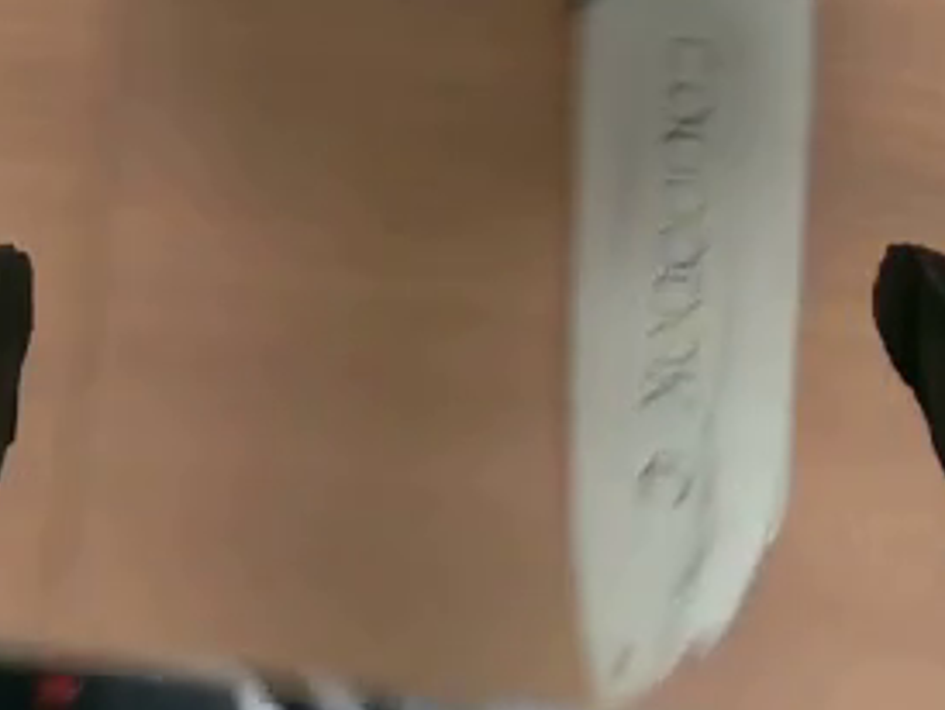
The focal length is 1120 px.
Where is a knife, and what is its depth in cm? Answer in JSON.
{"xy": [694, 305], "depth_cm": 21.2}
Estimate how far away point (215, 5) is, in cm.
23.5
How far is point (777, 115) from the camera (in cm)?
21.9
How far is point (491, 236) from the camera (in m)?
0.22
